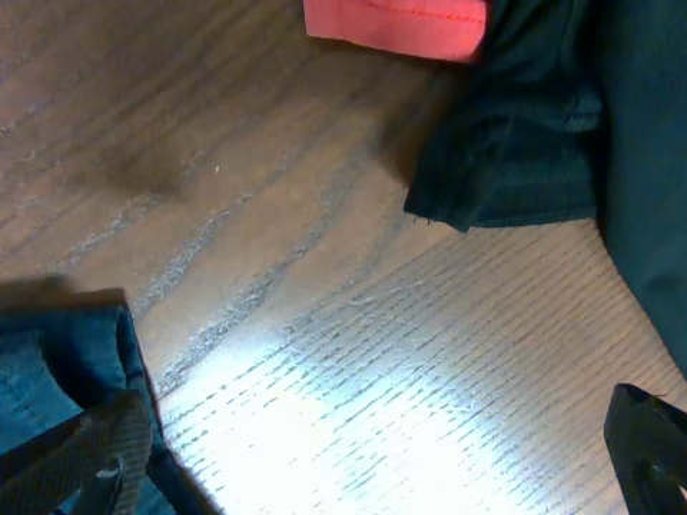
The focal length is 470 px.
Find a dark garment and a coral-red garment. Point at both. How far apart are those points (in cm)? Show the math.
Dark garment: pixel (16, 371), depth ≈ 14.4 cm
Coral-red garment: pixel (432, 29), depth ≈ 14.1 cm
Offset across the image ≈ 16.7 cm
Depth offset = 14.4 - 14.1 = 0.3 cm
Total distance = √(offset across the image² + depth offset²) = √(16.7² + 0.3²) = 16.7 cm
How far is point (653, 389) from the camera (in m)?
0.202
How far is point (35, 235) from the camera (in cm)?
14.5
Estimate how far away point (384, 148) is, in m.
0.160
